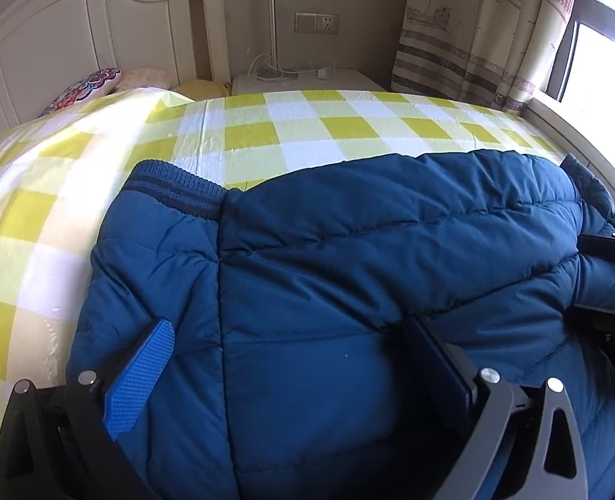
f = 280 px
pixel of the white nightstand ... (303, 80)
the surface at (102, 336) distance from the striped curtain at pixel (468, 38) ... 95.9 centimeters
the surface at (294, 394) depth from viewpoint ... 10.2 centimeters
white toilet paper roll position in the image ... white toilet paper roll not visible
